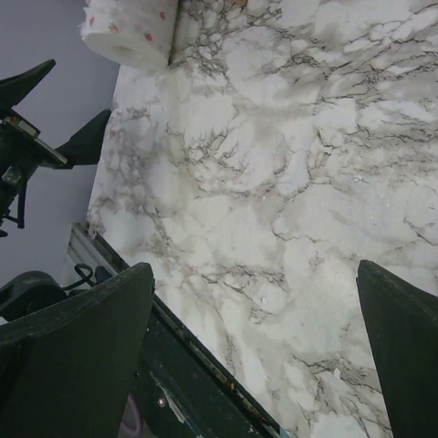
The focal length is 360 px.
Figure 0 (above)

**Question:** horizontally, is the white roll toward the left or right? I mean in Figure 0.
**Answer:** left

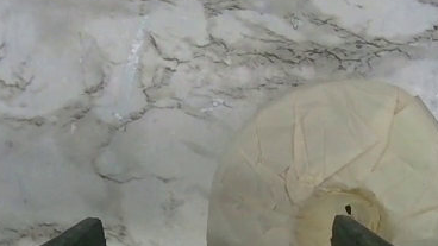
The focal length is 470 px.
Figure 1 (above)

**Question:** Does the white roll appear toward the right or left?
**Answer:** right

